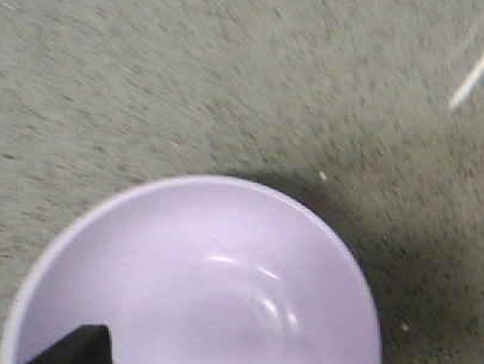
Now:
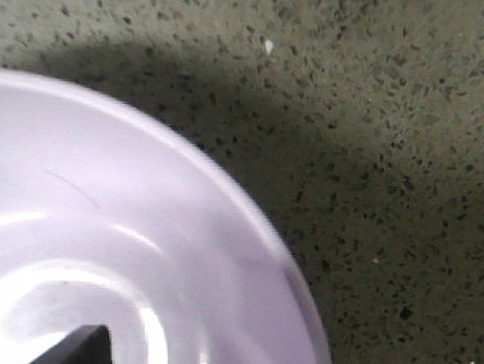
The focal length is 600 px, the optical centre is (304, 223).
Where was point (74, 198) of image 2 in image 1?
[228, 249]
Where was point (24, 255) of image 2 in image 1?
[196, 282]
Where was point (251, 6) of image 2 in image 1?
[313, 155]
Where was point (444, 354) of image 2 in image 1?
[429, 352]
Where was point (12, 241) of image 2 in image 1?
[191, 273]
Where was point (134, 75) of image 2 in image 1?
hidden
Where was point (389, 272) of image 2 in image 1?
[394, 302]
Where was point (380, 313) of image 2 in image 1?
[390, 327]
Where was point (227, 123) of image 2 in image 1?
hidden
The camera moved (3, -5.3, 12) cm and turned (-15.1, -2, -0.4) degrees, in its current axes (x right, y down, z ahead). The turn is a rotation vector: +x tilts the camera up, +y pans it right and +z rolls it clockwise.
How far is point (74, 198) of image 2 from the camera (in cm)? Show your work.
Same point in image 1: (228, 249)
Lens distortion: small
Without the rotation = (228, 249) rotated by (15.1, 2, 0.4) degrees = (248, 88)
Disparity in x = 248 - 74 = 174 px
Pixels from centre = 248 - 304 = -56 px
Depth = (focal length · move right - pixels from centre · move ahead) / disparity = (600 · 3 - (-56) · 12) / 174 = (1800 - (-672)) / 174 = 2472 / 174 = 14.2 cm
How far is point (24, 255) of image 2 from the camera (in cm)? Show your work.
Same point in image 1: (196, 282)
Lens distortion: small
Without the rotation = (196, 282) rotated by (15.1, 2, 0.4) degrees = (217, 122)
Disparity in x = 217 - 24 = 193 px
Pixels from centre = 217 - 304 = -87 px
Depth = (focal length · move right - pixels from centre · move ahead) / disparity = (600 · 3 - (-87) · 12) / 193 = (1800 - (-1044)) / 193 = 2844 / 193 = 14.7 cm
